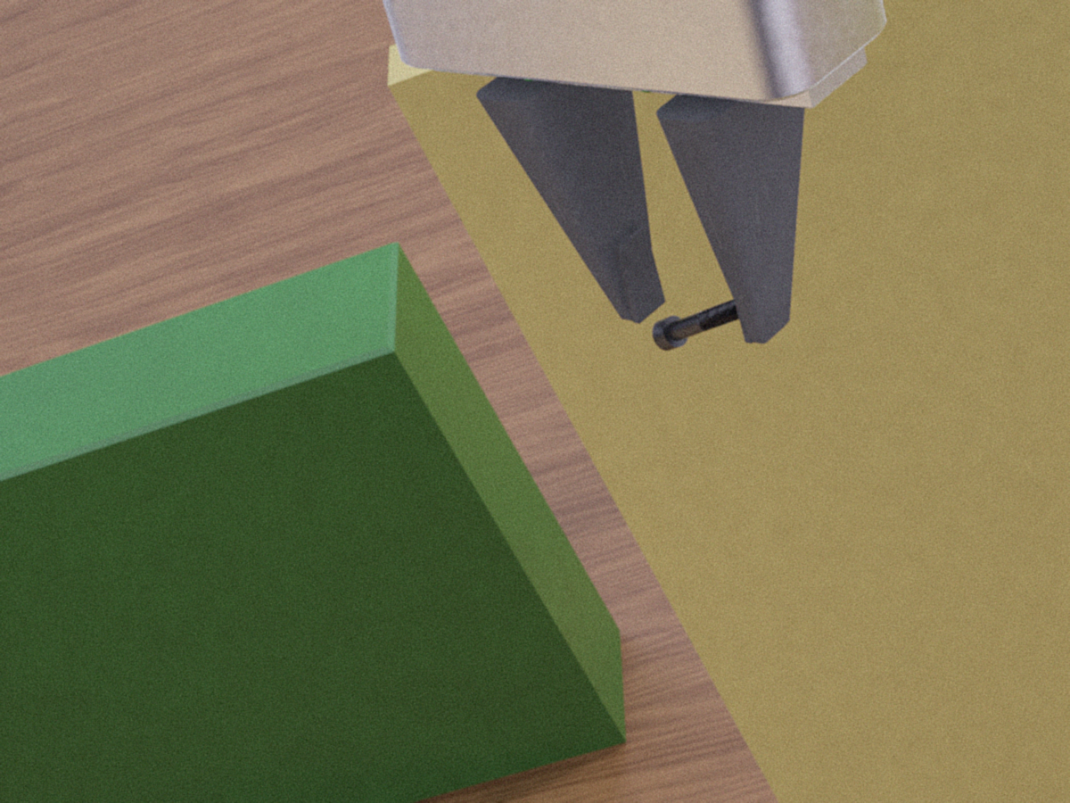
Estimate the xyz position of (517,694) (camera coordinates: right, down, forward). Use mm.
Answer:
(-14, 243, 2113)

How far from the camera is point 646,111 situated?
2.416ft

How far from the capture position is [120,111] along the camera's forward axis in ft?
10.729

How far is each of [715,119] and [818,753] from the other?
0.440m

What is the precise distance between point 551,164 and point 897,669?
1.224 feet

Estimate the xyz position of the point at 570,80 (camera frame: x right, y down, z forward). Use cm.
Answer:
(0.8, -6.9, 55.0)

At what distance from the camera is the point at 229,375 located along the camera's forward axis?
1915 mm

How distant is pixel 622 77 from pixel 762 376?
0.911 feet

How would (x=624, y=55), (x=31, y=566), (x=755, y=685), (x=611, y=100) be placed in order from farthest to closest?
(x=31, y=566) → (x=755, y=685) → (x=611, y=100) → (x=624, y=55)

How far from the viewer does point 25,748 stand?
2.148 meters

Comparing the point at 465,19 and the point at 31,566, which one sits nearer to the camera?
the point at 465,19

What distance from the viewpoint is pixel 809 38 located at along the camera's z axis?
1.681 ft

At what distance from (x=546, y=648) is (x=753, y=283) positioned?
152.6 centimetres

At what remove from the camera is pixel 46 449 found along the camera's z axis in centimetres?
194.0

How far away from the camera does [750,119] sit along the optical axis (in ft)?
1.781

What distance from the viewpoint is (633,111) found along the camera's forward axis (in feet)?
1.949

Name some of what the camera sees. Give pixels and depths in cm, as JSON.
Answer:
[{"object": "bolt", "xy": [692, 325], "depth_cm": 59.7}]
